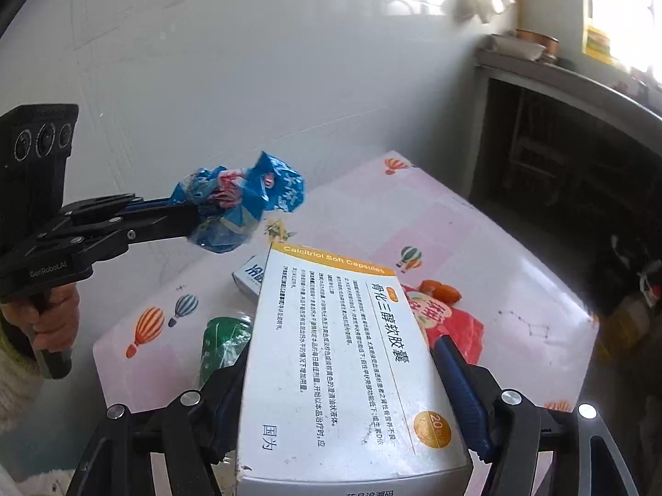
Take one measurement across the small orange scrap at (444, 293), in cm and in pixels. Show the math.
Actual size ≈ 6.0 cm
Endpoints: (421, 282), (459, 300)
Size in pixels = √((459 - 421)² + (300 - 282)²) = 42 px
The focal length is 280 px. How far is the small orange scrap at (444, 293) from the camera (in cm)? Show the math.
Depth = focal length × actual size / size in pixels = 280 × 6.0 / 42 = 40.0 cm
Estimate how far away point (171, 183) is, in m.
0.36
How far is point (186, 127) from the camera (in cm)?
33.3
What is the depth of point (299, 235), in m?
0.48
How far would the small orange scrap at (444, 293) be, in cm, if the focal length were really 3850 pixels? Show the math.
Depth = focal length × actual size / size in pixels = 3850 × 6.0 / 42 = 550.0 cm
